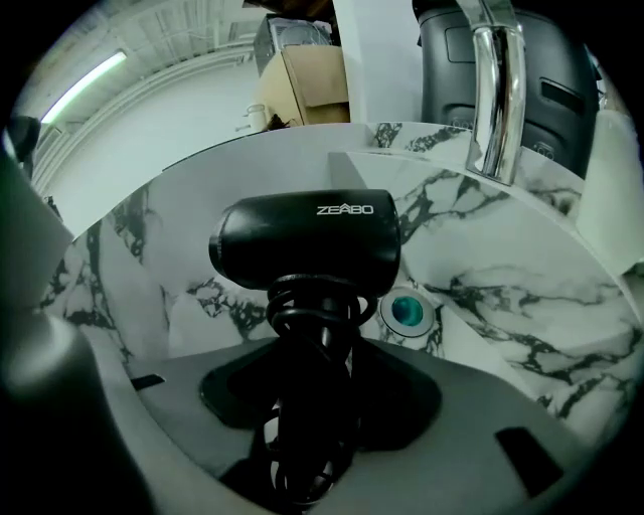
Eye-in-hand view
**Question:** In three-dimensional space, how far apart are the spot at pixel [184, 288] and the spot at pixel [433, 352]? Use inches. A rough figure will do. Answer in JSON.
**Answer:** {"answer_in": 13}

**Question:** In three-dimensional space, how far apart are the spot at pixel [456, 337] and the spot at pixel [257, 314]? Use inches. A rough figure will do. Answer in JSON.
**Answer:** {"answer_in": 8}

**Question:** In three-dimensional space, how far apart are the spot at pixel [258, 308] and the spot at pixel [451, 223]? Use inches. A rough figure will do. Answer in JSON.
**Answer:** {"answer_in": 8}

**Question:** For this image, is the camera closer to the spot at pixel [257, 314] or not, when compared with the spot at pixel [456, 337]? Answer in JSON.
**Answer:** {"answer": false}

**Question:** Does the spot at pixel [433, 352] sit beyond the 3 in mark from the camera? Answer in JSON.
**Answer:** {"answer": true}

**Question:** I want to know how far the spot at pixel [203, 215] is from the camera. Use inches. A rough figure will do. Answer in JSON.
**Answer:** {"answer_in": 7}

